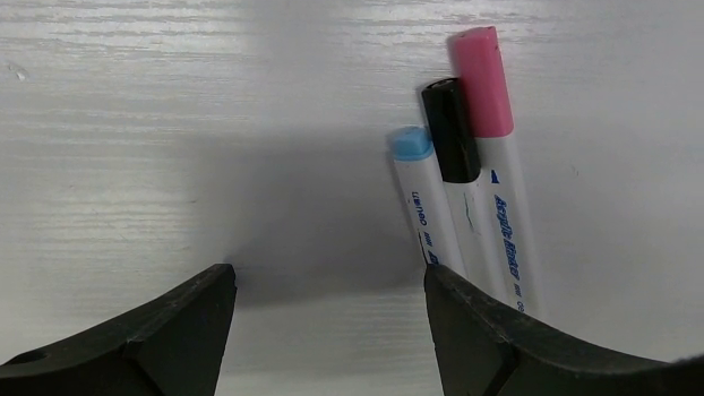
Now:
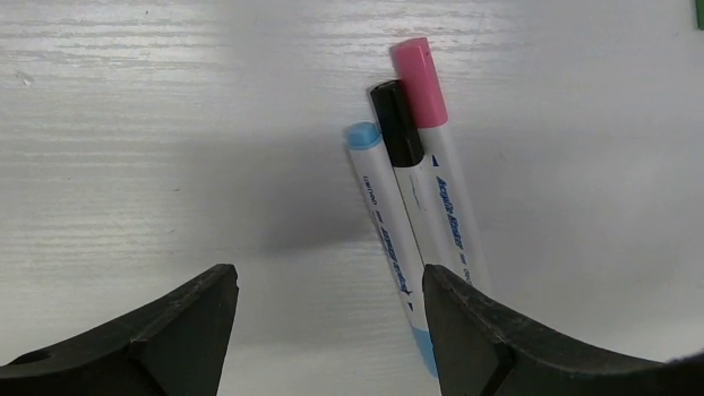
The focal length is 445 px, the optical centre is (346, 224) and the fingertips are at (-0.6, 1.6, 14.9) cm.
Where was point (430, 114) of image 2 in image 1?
[492, 122]
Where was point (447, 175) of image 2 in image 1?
[508, 194]
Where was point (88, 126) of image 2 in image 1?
[91, 126]
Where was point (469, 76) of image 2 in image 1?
[544, 73]
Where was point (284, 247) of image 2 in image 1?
[312, 269]
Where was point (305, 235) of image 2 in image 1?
[338, 257]
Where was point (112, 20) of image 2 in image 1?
[118, 2]
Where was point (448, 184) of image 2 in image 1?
[508, 205]
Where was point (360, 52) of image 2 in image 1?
[413, 43]
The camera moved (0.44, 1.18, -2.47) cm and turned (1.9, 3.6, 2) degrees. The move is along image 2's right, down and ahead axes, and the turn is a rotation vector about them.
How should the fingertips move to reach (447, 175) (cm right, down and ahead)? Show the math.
In image 1: (508, 194)
Lens distortion: small
Without the rotation = (508, 194) rotated by (-1.9, -3.6, -2) degrees = (476, 204)
Parallax in x = 476 - 447 = 29 px
Pixels from centre = 476 - 346 = 130 px
Depth = (focal length * move right - pixels from centre * move ahead) / parallax = (445 * 0.44 - 130 * (-2.47)) / 29 = (195.8 - (-321.1)) / 29 = 516.9 / 29 = 17.8 cm
Right of the camera = (x - centre x) * depth / focal length = (447 - 346) * 17.8 / 445 = 4.0 cm
Down from the camera = (y - centre y) * depth / focal length = (175 - 224) * 17.8 / 445 = -2.0 cm
Offset = (right, down, depth) - fingertips = (4.0, -2.0, 17.8) - (-0.6, 1.6, 14.9) = (4.6, -3.6, 2.9) cm
Is that point where the fingertips would close? no
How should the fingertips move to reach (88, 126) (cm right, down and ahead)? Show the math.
In image 1: (91, 126)
Lens distortion: small
Without the rotation = (91, 126) rotated by (-1.9, -3.6, -2) degrees = (51, 148)
Parallax in x = 51 - 88 = -37 px
Pixels from centre = 51 - 346 = -295 px
Depth = (focal length * move right - pixels from centre * move ahead) / parallax = (445 * 0.44 - (-295) * (-2.47)) / (-37) = (195.8 - 728.65) / (-37) = -532.85 / (-37) = 14.4 cm
Right of the camera = (x - centre x) * depth / focal length = (88 - 346) * 14.4 / 445 = -8.3 cm
Down from the camera = (y - centre y) * depth / focal length = (126 - 224) * 14.4 / 445 = -3.2 cm
Offset = (right, down, depth) - fingertips = (-8.3, -3.2, 14.4) - (-0.6, 1.6, 14.9) = (-7.7, -4.8, -0.5) cm
Is that point where the fingertips would close? no
